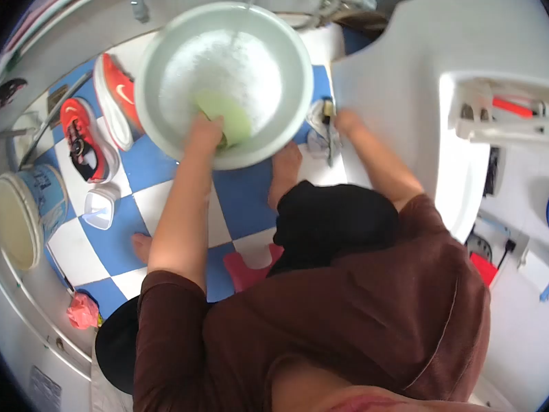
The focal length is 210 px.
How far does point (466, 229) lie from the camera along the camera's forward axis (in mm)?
493

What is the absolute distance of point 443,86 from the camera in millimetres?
232

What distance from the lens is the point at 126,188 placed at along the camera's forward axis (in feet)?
1.64

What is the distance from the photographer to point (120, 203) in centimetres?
50.5

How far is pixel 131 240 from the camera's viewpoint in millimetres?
561

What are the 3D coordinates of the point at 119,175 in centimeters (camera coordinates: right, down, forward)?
(-44.2, -8.3, 47.8)

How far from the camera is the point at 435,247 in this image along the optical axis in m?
0.17

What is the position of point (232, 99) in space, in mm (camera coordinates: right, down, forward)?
(-110, -268, 479)

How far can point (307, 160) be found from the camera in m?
0.64

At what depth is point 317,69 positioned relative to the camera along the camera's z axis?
55.4cm

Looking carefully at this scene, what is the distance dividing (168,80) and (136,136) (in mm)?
157

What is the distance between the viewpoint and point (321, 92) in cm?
59.4

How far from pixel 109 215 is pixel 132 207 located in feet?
0.34

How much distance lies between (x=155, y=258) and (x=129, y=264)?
487 millimetres

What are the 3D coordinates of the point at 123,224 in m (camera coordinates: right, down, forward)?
(-0.465, 0.057, 0.528)
